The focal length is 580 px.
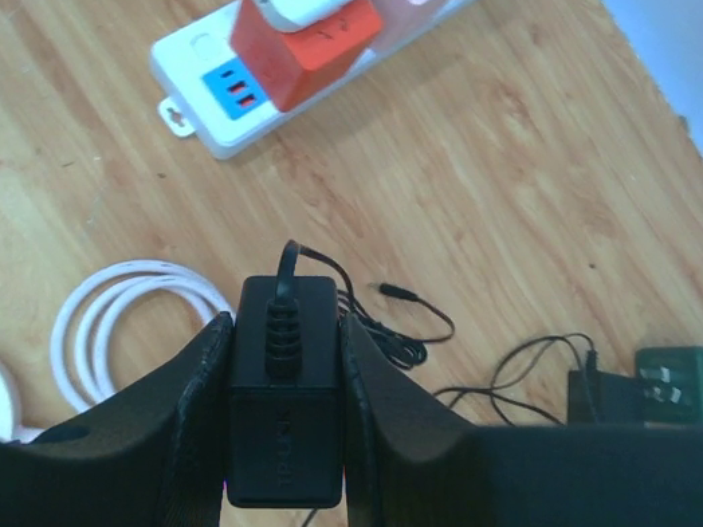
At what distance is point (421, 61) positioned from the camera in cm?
44.3

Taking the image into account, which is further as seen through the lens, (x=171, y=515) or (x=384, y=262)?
(x=384, y=262)

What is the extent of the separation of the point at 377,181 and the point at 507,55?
0.169 metres

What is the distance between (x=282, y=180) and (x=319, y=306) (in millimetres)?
253

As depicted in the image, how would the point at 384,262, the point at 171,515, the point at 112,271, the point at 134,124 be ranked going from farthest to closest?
1. the point at 384,262
2. the point at 134,124
3. the point at 112,271
4. the point at 171,515

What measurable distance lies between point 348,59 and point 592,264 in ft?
0.861

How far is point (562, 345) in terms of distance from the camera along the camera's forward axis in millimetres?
445

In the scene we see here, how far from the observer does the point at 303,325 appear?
0.444ft

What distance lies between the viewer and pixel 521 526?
0.032 meters

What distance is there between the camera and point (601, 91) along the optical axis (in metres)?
0.508

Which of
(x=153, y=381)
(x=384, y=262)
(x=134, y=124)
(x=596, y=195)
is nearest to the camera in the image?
(x=153, y=381)

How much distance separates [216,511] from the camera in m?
0.105

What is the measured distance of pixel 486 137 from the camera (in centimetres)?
45.3

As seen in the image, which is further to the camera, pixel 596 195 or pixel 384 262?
pixel 596 195

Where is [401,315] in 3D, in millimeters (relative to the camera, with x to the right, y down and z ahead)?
(34, 36, 400)

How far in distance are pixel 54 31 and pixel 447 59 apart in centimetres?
28.2

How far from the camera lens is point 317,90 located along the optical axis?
361mm

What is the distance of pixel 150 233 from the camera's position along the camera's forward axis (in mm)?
346

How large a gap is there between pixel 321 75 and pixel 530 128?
21.4 cm

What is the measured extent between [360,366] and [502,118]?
399mm

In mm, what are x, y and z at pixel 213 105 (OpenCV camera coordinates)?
(-84, -96, 344)

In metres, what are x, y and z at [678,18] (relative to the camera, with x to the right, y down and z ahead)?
(0.278, -0.210, 0.505)

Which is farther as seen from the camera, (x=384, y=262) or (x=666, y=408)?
(x=666, y=408)
